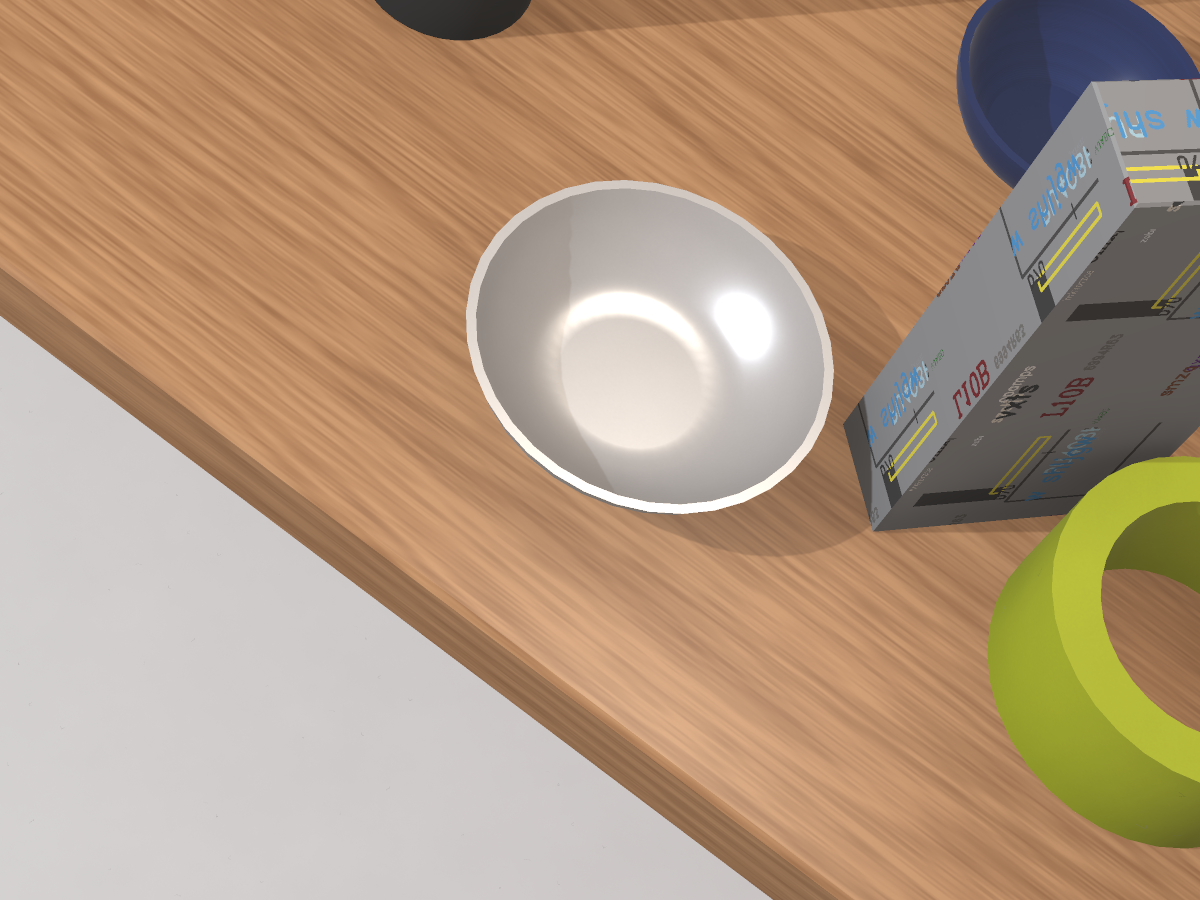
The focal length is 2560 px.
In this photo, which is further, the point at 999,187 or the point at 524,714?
the point at 524,714

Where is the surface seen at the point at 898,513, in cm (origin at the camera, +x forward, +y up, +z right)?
(77.2, -1.9, 9.0)

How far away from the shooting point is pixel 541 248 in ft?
2.55

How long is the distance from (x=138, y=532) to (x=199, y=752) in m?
0.15

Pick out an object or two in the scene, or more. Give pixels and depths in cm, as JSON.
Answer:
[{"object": "bowl", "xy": [649, 347], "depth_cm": 78.7}]

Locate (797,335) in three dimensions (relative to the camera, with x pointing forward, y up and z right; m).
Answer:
(0.781, 0.035, 0.060)

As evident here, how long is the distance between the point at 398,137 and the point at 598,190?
7.1cm

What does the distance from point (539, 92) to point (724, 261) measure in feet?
0.29

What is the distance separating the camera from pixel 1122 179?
628 mm

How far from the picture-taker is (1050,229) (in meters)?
0.66

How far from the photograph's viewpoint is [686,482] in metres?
0.76

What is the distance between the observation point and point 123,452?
1674 mm

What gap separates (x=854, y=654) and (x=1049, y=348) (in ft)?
0.40

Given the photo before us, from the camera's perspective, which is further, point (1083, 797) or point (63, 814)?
point (63, 814)

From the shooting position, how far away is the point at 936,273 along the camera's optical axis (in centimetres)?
83.3

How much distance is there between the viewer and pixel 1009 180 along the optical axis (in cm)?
83.2

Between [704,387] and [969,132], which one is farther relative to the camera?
[969,132]

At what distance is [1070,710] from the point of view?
0.73m
